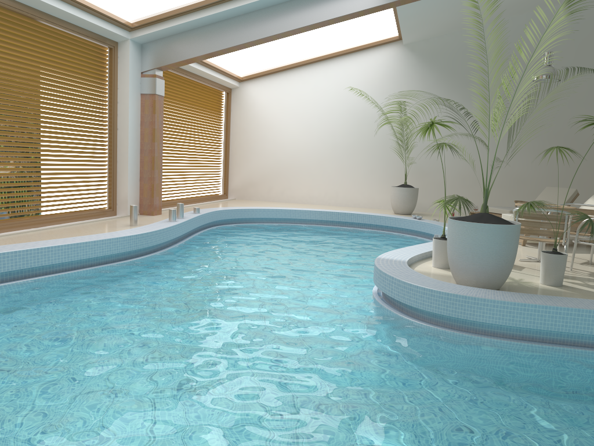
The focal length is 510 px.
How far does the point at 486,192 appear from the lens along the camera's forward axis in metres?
4.87

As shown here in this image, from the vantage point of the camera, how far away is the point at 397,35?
12.8 m

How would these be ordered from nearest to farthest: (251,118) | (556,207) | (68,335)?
(68,335) < (556,207) < (251,118)

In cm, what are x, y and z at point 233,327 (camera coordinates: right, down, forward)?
(-52, 86, 420)

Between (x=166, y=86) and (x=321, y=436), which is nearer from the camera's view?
(x=321, y=436)

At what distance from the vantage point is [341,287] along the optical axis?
5777 millimetres

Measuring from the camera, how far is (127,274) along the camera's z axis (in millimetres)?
5883

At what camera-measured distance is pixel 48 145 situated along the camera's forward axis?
776 cm

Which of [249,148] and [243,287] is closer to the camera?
[243,287]

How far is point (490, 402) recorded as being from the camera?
3079 mm

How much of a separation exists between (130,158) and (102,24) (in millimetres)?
2230

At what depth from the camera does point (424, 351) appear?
12.7ft

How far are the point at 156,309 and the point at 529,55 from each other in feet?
36.7

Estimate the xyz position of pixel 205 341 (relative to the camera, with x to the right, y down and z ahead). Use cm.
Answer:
(-68, 89, 385)

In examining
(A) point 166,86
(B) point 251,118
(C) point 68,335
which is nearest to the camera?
(C) point 68,335

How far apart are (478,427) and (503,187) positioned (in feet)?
35.5

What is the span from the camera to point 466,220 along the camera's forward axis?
4857 mm

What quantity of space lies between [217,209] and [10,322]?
6.50 m

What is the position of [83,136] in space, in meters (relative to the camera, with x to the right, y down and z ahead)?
(-3.57, -1.45, 8.59)

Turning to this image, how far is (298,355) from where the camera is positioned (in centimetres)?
368

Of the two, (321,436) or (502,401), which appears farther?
(502,401)

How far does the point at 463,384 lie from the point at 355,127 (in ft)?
34.8

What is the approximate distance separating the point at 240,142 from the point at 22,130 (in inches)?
286
